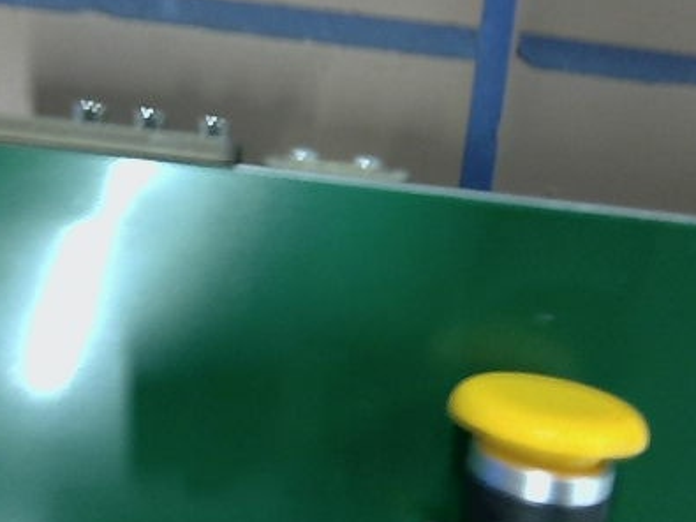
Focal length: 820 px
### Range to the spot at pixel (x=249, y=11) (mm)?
The spot at pixel (x=249, y=11) sits about 245 millimetres away.

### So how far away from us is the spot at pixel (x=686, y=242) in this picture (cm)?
Estimated at 19.1 centimetres.

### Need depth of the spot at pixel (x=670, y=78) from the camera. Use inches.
Estimated at 10.1 inches.

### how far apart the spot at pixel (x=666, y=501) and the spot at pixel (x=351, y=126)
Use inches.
Roughly 5.3 inches.

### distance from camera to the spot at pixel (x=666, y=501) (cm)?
It's 19.7 centimetres away.

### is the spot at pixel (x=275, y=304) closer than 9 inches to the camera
Yes.

